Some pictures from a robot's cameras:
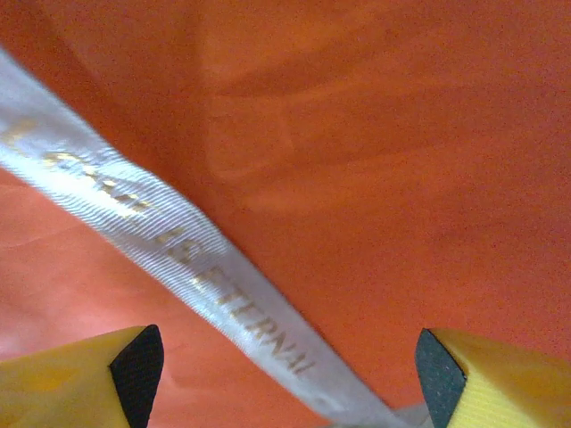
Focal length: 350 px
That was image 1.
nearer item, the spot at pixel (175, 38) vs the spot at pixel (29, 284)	the spot at pixel (175, 38)
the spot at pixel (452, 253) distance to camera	12 cm
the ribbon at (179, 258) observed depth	10 cm
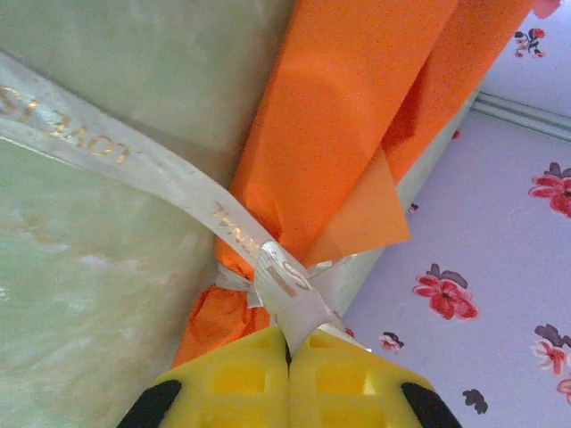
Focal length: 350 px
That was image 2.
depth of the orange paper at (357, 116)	19 cm
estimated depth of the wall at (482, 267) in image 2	64 cm
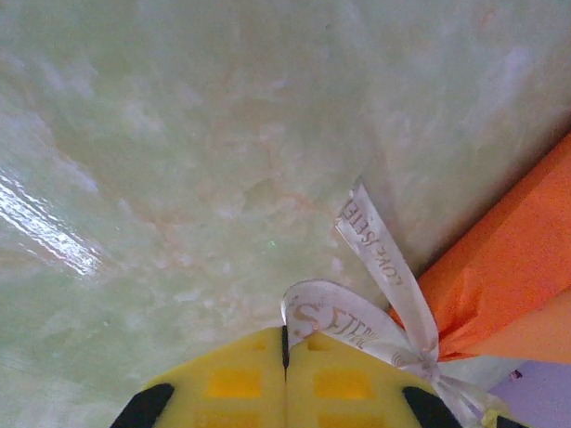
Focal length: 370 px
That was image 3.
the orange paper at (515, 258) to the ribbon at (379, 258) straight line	9 cm
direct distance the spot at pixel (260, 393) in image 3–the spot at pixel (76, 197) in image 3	11 cm
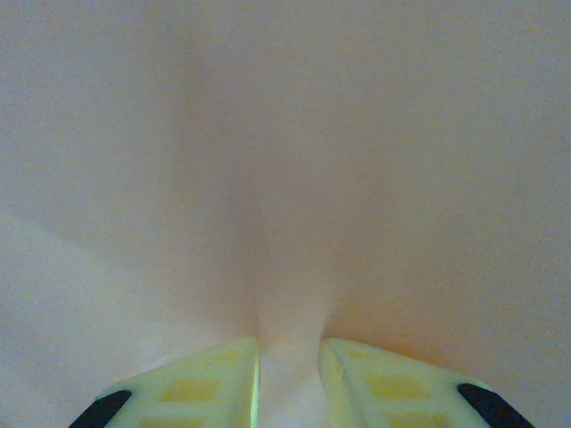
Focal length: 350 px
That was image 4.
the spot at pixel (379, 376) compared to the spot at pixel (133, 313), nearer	the spot at pixel (379, 376)
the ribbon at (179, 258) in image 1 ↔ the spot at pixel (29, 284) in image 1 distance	5 cm
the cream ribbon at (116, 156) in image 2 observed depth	15 cm
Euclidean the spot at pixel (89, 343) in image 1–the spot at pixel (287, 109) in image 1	7 cm
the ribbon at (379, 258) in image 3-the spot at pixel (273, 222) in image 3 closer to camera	the spot at pixel (273, 222) in image 3
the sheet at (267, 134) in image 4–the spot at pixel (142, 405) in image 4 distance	6 cm
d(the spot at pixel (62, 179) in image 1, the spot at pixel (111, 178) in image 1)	1 cm
